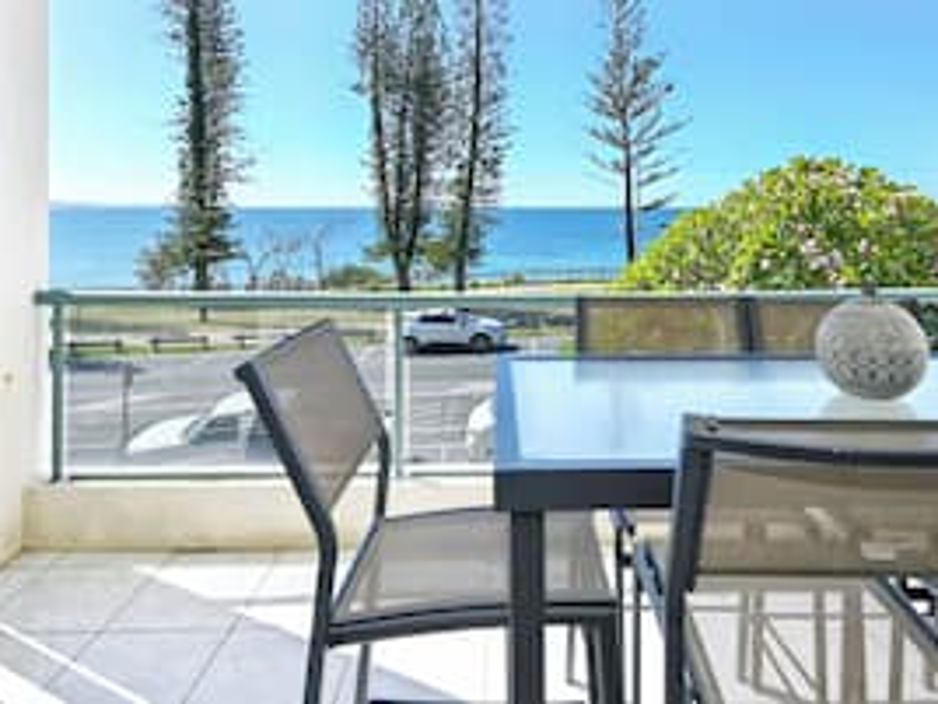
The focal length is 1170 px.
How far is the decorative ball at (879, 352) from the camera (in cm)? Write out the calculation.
Opposite edges: (814, 345), (929, 345)
True size ≈ 21.6 cm
Size in pixels = 929 - 814 = 115 px
Distance from the camera = focal length · true size / size in pixels = 1170 · 21.6 / 115 = 219.8 cm
